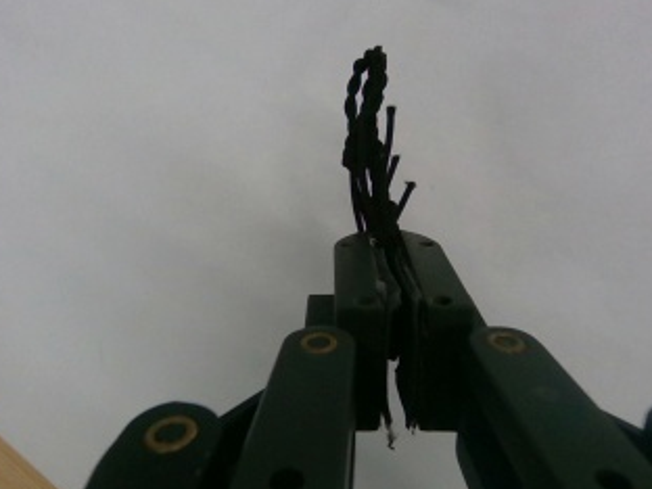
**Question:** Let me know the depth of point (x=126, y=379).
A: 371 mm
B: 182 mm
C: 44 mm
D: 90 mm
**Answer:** B

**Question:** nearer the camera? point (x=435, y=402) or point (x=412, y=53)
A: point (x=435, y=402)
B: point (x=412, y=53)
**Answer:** A

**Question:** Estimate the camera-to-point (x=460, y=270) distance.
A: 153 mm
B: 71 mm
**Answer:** A

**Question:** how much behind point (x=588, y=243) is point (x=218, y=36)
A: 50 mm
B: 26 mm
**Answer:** B

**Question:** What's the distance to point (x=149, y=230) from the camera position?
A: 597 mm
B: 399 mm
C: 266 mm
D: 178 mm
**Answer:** D

